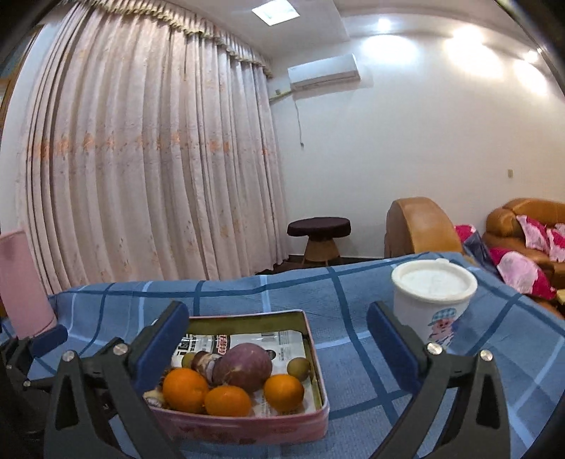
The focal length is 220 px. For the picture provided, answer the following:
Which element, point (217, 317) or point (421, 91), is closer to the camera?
point (217, 317)

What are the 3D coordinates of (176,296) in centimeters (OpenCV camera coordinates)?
(-15.5, 8.5, 30.6)

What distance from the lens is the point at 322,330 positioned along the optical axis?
0.855 feet

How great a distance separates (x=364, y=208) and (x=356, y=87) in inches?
54.99

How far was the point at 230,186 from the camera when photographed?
1771 millimetres

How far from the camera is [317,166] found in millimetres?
2320

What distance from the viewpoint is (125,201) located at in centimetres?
99.7

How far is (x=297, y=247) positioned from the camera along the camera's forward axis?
2624 mm

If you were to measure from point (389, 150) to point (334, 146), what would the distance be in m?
0.612

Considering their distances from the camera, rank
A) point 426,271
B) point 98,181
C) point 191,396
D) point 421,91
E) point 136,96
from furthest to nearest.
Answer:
point 421,91
point 136,96
point 98,181
point 426,271
point 191,396

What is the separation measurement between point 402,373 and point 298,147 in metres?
2.559

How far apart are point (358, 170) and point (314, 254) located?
3.422ft

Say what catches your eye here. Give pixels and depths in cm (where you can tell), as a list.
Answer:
- white lidded cup (433, 300): 14.1 cm
- pink metal tin (247, 433)
- purple round fruit (244, 367): 16.7 cm

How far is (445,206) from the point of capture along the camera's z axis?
1.764 meters

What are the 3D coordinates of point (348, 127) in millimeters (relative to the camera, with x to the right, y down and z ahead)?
(787, -1239, 2033)

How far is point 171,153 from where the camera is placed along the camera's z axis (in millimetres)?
1181

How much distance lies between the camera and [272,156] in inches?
89.76

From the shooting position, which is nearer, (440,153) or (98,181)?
(98,181)
